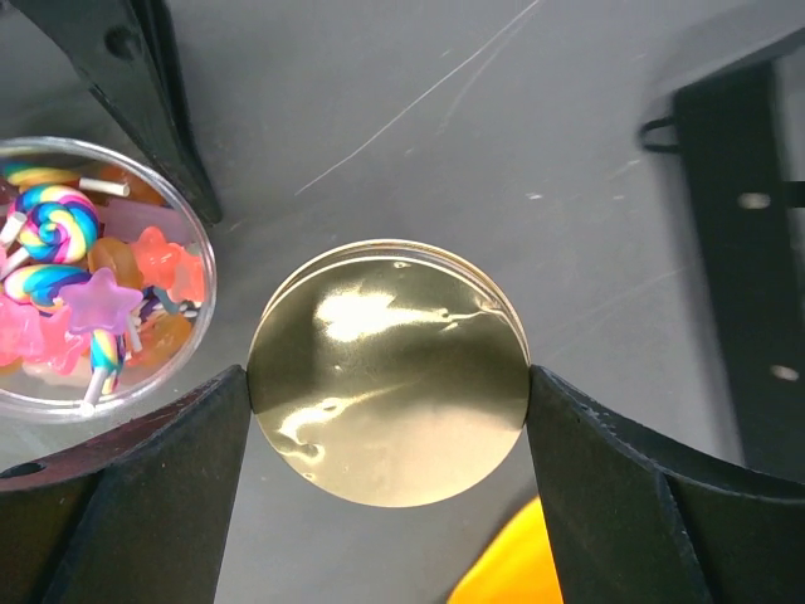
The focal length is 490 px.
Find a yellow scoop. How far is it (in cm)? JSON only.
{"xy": [503, 568], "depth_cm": 27.4}
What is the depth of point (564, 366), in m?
0.279
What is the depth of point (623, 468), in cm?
8.4
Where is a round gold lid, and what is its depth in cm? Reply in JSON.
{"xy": [388, 391], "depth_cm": 13.7}
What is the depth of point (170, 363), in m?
0.164
